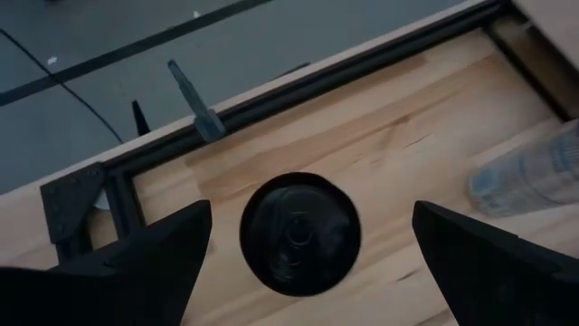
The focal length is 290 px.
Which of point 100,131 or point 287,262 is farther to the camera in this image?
point 100,131

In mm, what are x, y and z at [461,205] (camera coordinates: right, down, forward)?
(163, 38, 279)

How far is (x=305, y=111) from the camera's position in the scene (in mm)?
311

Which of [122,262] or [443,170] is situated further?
[443,170]

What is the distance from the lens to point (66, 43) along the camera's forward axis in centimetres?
139.0

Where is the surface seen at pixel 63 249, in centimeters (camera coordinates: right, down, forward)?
(-20.2, 7.4, 25.7)

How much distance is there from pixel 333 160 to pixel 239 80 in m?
1.116

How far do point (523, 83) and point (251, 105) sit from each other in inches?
11.63

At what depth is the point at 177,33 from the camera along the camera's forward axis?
1.393 metres

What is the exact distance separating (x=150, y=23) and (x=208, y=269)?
1.516m

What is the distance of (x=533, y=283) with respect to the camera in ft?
0.202

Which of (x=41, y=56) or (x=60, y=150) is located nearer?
(x=60, y=150)

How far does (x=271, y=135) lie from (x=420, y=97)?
0.165 m

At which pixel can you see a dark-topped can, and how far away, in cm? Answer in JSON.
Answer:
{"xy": [298, 233], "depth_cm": 12.3}

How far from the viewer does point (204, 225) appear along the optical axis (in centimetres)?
10.0

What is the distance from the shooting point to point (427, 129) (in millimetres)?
303

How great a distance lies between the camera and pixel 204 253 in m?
0.101

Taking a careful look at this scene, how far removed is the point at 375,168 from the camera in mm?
291
